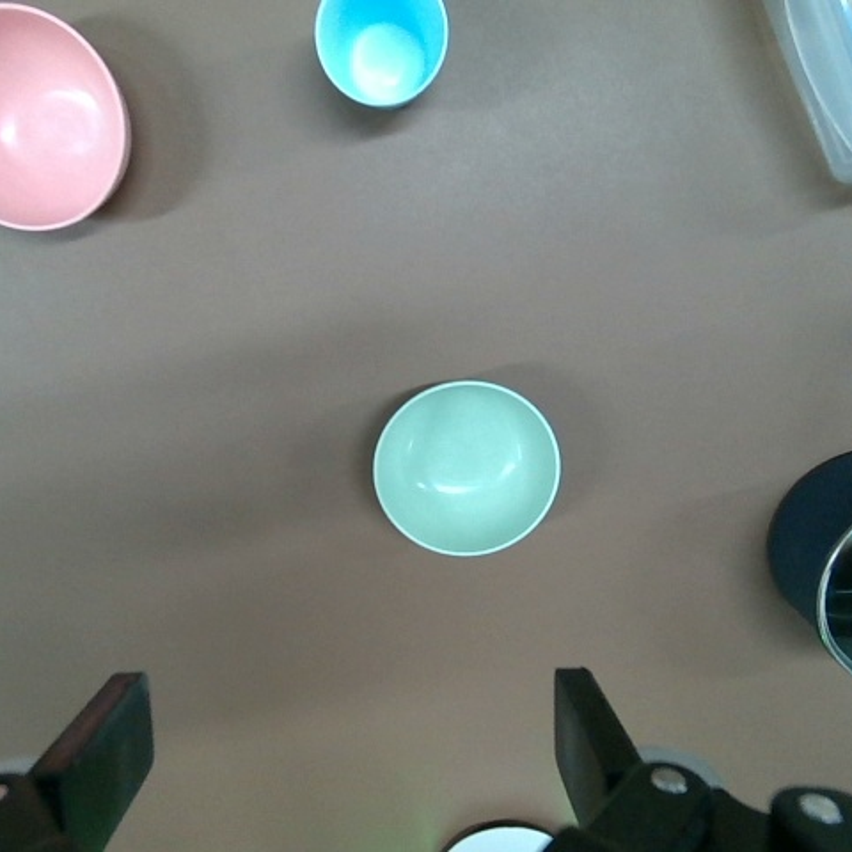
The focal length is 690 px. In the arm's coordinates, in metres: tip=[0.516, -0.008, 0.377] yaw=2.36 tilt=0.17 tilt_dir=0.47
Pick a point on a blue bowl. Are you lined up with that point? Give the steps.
Blue bowl: pixel (382, 48)
Going straight down, the gripper lands at: (407, 369)
Offset right in the picture: about -0.015 m
Offset up in the picture: about 0.223 m
Picture right, in the arm's axes = (cos(yaw), sin(yaw)) = (cos(2.36), sin(2.36)) = (-0.710, 0.704)
Picture up, in the arm's axes = (-sin(yaw), cos(yaw)) = (-0.704, -0.710)
Move = offset right * picture right + offset up * picture up = -0.015 * (-0.710, 0.704) + 0.223 * (-0.704, -0.710) = (-0.146, -0.169) m
Goal = tip + move = (0.516, -0.008) + (-0.146, -0.169) = (0.370, -0.177) m
Distance to move = sqrt((-0.146)^2 + (-0.169)^2) = 0.223 m
Lined up (within 0.02 m)? 0.223 >= 0.02, so no
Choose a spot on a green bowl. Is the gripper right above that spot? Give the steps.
Green bowl: pixel (469, 462)
Going straight down, the gripper lands at: (407, 369)
Offset right in the picture: about 0.049 m
Offset up in the picture: about -0.074 m
Picture right, in the arm's axes = (cos(yaw), sin(yaw)) = (cos(2.36), sin(2.36)) = (-0.710, 0.704)
Picture up, in the arm's axes = (-sin(yaw), cos(yaw)) = (-0.704, -0.710)
Move = offset right * picture right + offset up * picture up = 0.049 * (-0.710, 0.704) + (-0.074) * (-0.704, -0.710) = (0.017, 0.087) m
Goal = tip + move = (0.516, -0.008) + (0.017, 0.087) = (0.533, 0.079) m
Distance to move = sqrt(0.017^2 + 0.087^2) = 0.089 m
Lined up (within 0.02 m)? 0.089 >= 0.02, so no
